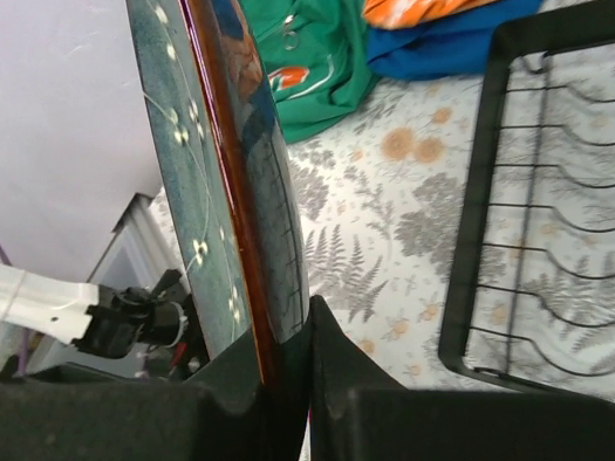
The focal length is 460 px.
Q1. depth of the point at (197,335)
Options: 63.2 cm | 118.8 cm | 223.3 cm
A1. 63.2 cm

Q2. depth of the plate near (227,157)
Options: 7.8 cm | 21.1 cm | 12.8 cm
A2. 7.8 cm

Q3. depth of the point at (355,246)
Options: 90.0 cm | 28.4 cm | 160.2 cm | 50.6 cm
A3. 50.6 cm

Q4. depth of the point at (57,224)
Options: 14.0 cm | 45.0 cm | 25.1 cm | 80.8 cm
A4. 80.8 cm

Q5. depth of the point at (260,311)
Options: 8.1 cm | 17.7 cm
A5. 8.1 cm

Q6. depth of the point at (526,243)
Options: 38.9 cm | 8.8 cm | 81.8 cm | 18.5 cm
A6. 38.9 cm

